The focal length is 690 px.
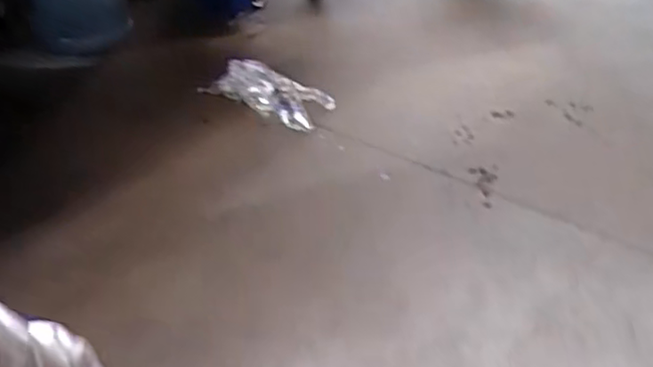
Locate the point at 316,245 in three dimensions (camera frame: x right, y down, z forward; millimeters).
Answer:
(-24, 144, 1618)

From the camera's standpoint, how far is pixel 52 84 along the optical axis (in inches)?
69.96

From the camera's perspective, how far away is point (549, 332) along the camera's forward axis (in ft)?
4.54

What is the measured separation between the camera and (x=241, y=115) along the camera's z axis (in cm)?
180.8

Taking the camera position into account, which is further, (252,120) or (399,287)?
(252,120)

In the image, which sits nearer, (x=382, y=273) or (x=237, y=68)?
(x=382, y=273)

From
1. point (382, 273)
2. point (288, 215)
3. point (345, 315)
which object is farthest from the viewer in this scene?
point (288, 215)

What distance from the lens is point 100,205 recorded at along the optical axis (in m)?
1.75

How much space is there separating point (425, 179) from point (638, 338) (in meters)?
0.59

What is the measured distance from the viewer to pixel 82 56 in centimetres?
183.1

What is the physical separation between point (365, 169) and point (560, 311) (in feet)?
1.92

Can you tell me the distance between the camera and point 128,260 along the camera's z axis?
164.0 centimetres

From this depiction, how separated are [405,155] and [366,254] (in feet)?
1.30

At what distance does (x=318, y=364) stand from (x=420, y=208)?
562 millimetres

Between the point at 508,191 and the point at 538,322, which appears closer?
the point at 538,322

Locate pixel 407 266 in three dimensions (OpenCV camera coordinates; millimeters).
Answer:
(180, 183, 1530)

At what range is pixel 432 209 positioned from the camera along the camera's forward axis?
1.65 meters

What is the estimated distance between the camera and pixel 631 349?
1.33m

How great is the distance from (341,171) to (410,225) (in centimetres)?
24.0

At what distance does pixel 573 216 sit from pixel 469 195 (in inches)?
9.28

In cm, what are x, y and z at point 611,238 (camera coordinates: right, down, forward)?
(61.8, 11.9, 150.3)

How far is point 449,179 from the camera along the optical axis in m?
1.68

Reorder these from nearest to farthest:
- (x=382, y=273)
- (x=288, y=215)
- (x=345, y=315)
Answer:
(x=345, y=315) → (x=382, y=273) → (x=288, y=215)
